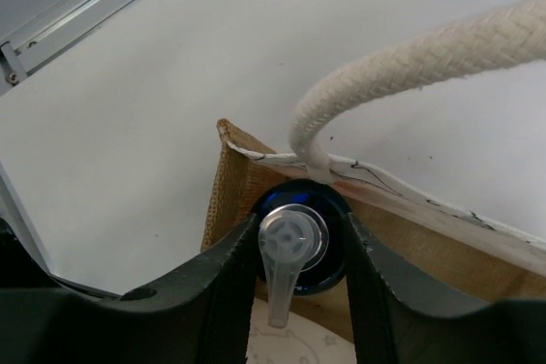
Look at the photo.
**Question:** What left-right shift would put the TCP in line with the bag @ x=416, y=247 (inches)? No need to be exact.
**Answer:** 3 in to the right

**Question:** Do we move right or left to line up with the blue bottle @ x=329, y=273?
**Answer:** right

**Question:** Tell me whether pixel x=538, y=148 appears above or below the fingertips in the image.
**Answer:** above

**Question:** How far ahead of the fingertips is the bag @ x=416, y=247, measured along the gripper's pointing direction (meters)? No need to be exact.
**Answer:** 0.06 m

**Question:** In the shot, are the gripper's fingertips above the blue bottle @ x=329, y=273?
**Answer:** yes

